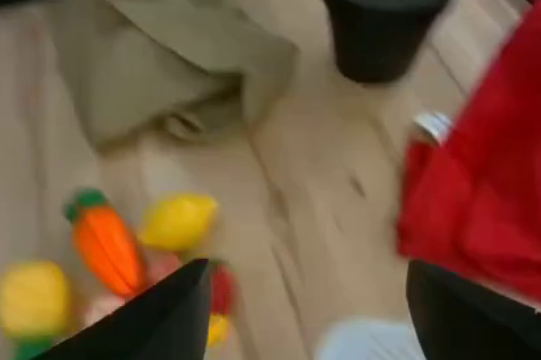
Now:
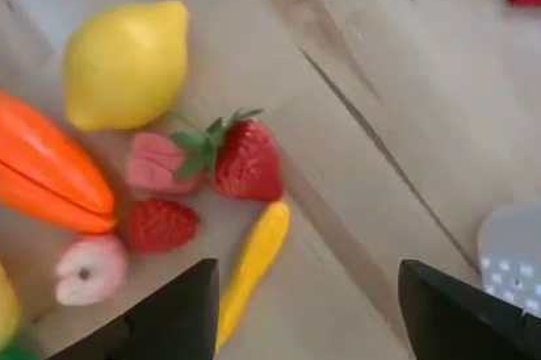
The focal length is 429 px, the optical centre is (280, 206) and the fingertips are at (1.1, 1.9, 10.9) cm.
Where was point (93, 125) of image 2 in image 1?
[149, 243]
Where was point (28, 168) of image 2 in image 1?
[108, 251]
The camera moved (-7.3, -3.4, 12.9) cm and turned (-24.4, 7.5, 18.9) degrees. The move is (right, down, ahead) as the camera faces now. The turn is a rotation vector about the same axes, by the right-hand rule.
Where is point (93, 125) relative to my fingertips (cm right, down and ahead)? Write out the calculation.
Match in image 1: (149, 243)
Lens distortion: small
With the camera's turn undone = (149, 243) rotated by (24.4, -7.5, -18.9) degrees = (69, 111)
Disparity in x = 69 - 93 = -24 px
Pixels from centre = 69 - 280 = -211 px
Depth = (focal length * move right - pixels from centre * move ahead) / disparity = (429 * (-7.3) - (-211) * 12.9) / (-24) = (-3131.7 - (-2721.9)) / (-24) = -409.8 / (-24) = 17.1 cm
Right of the camera = (x - centre x) * depth / focal length = (93 - 280) * 17.1 / 429 = -7.5 cm
Down from the camera = (y - centre y) * depth / focal length = (125 - 206) * 17.1 / 429 = -3.2 cm
Offset = (right, down, depth) - fingertips = (-7.5, -3.2, 17.1) - (1.1, 1.9, 10.9) = (-8.6, -5.1, 6.2) cm
Is that point where the fingertips would close? no
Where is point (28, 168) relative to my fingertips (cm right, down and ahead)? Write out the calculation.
Match in image 1: (108, 251)
Lens distortion: small
With the camera's turn undone = (108, 251) rotated by (24.4, -7.5, -18.9) degrees = (30, 133)
Disparity in y = 133 - 168 = -35 px
Pixels from centre = 133 - 206 = -73 px
Depth = (focal length * move down - pixels from centre * move ahead) / disparity = (429 * (-3.4) - (-73) * 12.9) / (-35) = (-1458.6 - (-941.7)) / (-35) = -516.9 / (-35) = 14.8 cm
Right of the camera = (x - centre x) * depth / focal length = (28 - 280) * 14.8 / 429 = -8.7 cm
Down from the camera = (y - centre y) * depth / focal length = (168 - 206) * 14.8 / 429 = -1.3 cm
Offset = (right, down, depth) - fingertips = (-8.7, -1.3, 14.8) - (1.1, 1.9, 10.9) = (-9.8, -3.2, 3.9) cm
Is that point where the fingertips would close? no
